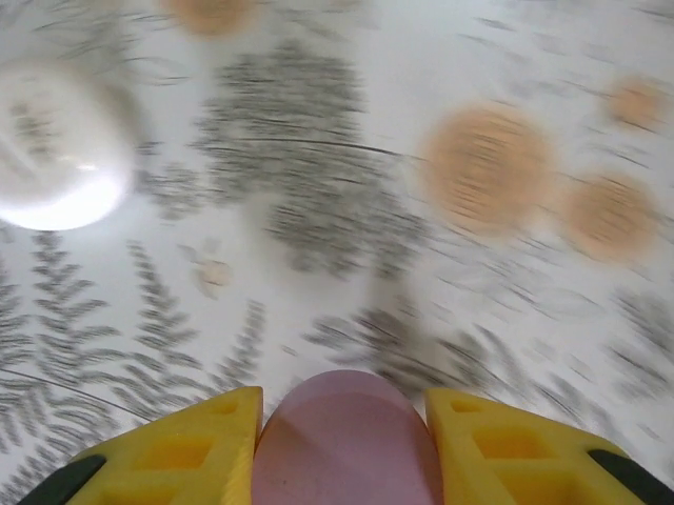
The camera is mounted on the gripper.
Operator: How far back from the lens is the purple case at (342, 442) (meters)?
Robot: The purple case at (342, 442) sits about 0.078 m away.
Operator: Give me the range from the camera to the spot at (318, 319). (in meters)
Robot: The depth is 0.129 m.
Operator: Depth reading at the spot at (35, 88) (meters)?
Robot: 0.110 m.
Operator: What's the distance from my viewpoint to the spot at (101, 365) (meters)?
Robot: It's about 0.128 m away.
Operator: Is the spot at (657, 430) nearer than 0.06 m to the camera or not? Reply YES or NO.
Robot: NO.
